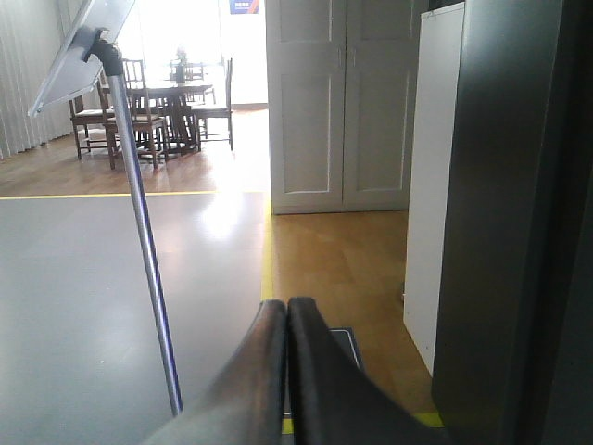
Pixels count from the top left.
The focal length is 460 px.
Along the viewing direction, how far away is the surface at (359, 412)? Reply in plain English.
The depth of the surface at (359, 412) is 0.07 meters.
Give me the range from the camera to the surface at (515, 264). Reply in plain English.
Relative to the camera, the surface at (515, 264) sits at a depth of 0.81 meters.
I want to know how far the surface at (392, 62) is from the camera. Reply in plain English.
The range from the camera to the surface at (392, 62) is 2.55 meters.
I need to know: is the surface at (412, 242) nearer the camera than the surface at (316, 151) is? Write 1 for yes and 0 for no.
1
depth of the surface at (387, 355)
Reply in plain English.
The distance between the lens and the surface at (387, 355) is 1.58 meters.
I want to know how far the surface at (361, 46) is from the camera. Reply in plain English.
Looking through the camera, the surface at (361, 46) is about 2.51 meters away.
